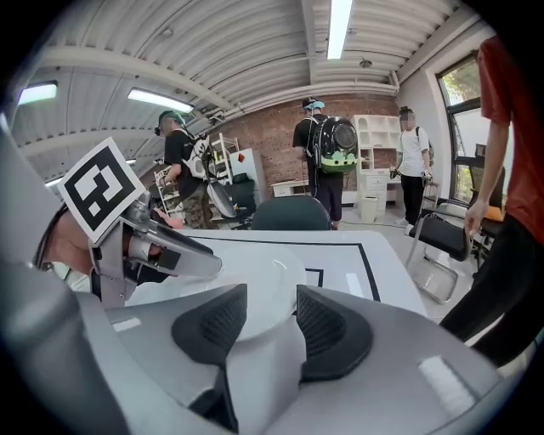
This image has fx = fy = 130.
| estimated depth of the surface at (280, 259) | 172 millimetres |
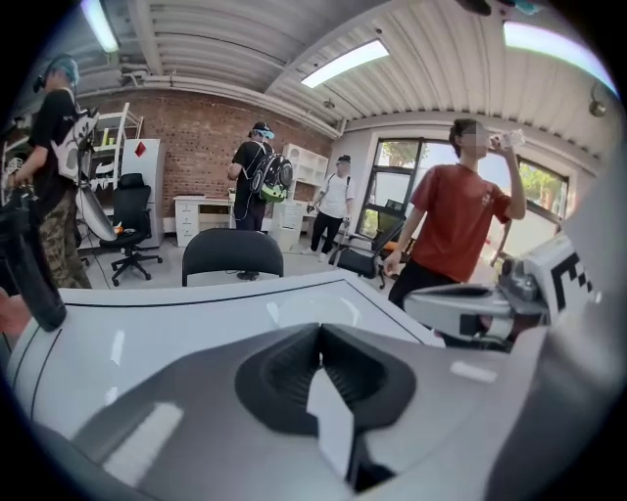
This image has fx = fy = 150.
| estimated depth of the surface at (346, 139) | 2901 millimetres |
